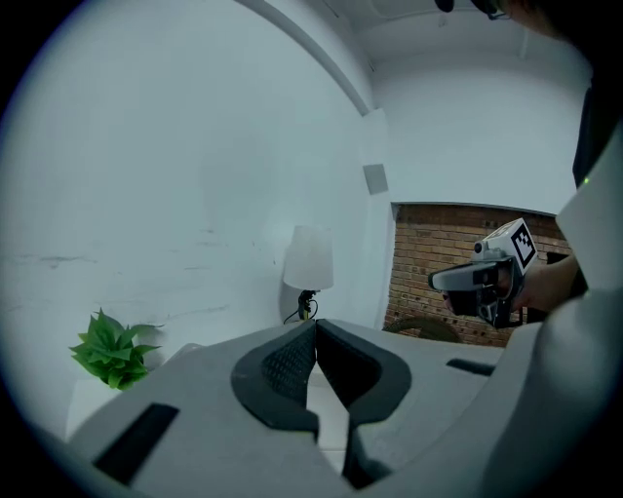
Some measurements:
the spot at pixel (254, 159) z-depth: 15 in
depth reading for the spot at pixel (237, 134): 13 in
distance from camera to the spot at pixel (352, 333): 3 in
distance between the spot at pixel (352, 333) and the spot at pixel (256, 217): 16 in
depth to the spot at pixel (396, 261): 46 in
